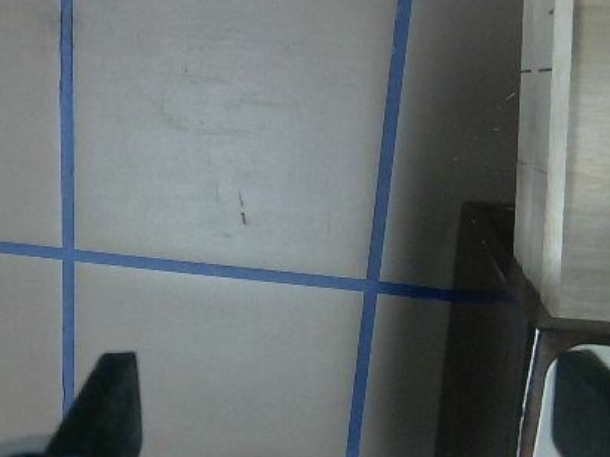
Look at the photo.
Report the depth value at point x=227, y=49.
0.487 m
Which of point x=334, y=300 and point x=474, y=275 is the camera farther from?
Point x=334, y=300
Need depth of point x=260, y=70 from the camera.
0.490 m
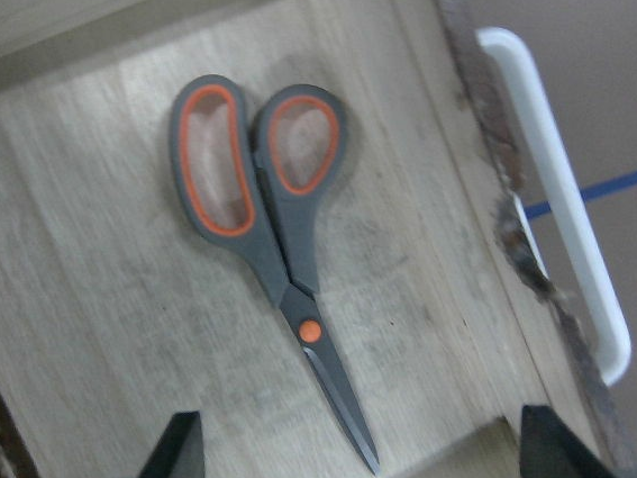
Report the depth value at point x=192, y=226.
0.231 m
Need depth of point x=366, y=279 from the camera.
0.246 m
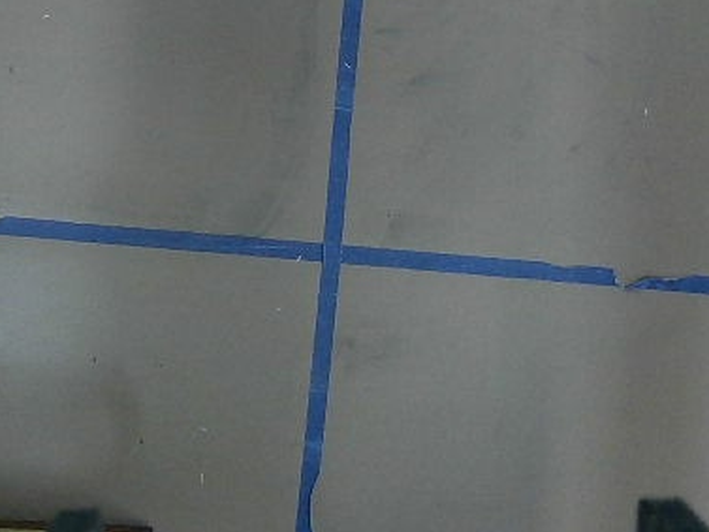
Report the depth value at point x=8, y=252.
0.451 m
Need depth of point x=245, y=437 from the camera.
0.473 m
